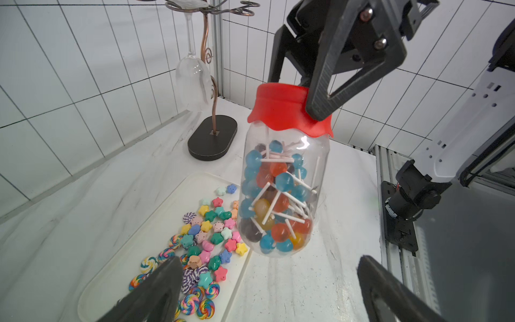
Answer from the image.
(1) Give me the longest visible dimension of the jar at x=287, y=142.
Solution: About 123 mm.
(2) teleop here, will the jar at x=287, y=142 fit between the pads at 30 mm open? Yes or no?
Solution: No.
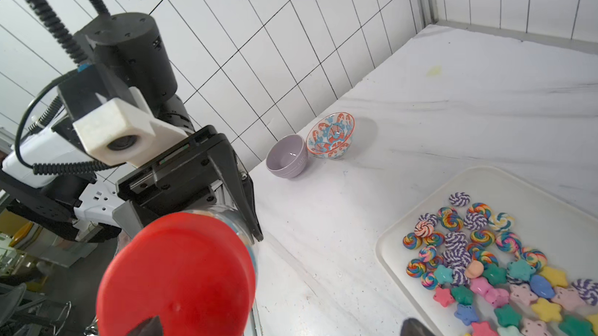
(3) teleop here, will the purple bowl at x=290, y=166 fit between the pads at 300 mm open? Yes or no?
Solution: Yes.
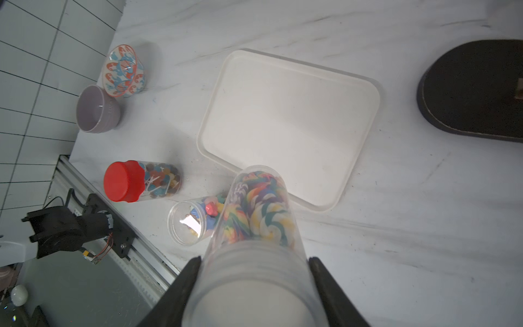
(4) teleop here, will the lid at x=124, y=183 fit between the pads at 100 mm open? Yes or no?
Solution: Yes.
